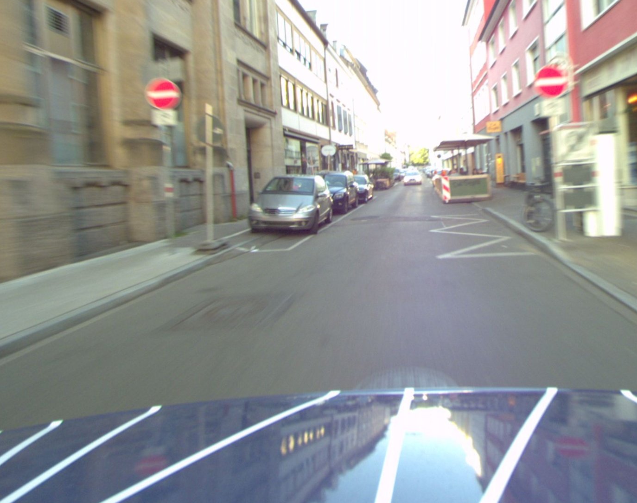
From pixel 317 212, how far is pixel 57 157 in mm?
5655

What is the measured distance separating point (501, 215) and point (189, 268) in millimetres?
8673

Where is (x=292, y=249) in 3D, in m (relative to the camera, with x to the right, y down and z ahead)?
(-0.49, -0.09, 10.41)

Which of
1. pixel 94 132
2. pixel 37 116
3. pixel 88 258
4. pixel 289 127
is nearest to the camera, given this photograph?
pixel 37 116

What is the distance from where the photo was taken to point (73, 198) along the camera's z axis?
9475 mm

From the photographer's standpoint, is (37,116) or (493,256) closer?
(493,256)

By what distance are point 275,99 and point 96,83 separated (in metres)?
9.25

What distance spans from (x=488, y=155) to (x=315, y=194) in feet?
66.5

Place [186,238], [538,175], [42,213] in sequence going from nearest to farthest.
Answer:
1. [42,213]
2. [186,238]
3. [538,175]

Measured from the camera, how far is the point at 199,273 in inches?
332

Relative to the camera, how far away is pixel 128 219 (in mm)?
10923

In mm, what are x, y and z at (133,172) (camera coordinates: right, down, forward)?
(-4084, -1902, 10713)

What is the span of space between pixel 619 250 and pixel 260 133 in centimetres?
1465

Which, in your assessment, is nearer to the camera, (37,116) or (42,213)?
(42,213)

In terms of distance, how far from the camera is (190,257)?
9609 mm

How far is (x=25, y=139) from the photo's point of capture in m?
7.77

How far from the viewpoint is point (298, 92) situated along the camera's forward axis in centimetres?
2347

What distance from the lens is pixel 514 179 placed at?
21.0 meters

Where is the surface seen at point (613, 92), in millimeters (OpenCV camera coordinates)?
(7178, -3771, 8589)

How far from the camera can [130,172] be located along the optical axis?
1071 centimetres

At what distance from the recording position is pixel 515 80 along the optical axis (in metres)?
18.3

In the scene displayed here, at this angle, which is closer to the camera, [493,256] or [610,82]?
[493,256]

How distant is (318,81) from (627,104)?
68.7ft
